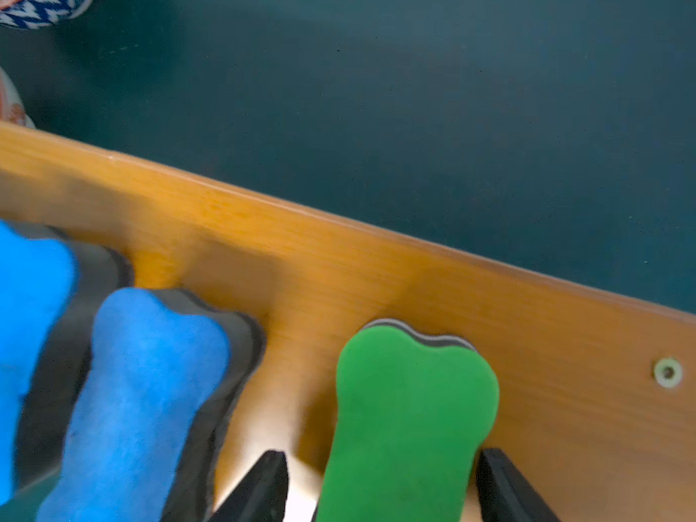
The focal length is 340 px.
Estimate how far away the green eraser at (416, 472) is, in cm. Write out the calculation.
True size ≈ 3.2 cm
Endpoints: (330, 454), (468, 483)
Size in pixels = √((468 − 330)² + (483 − 454)²) = 141 px
Depth = focal length × true size ÷ size in pixels = 340 × 3.2 ÷ 141 = 7.7 cm
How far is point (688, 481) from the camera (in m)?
0.095
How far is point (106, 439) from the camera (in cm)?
8.4
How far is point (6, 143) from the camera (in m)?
0.112
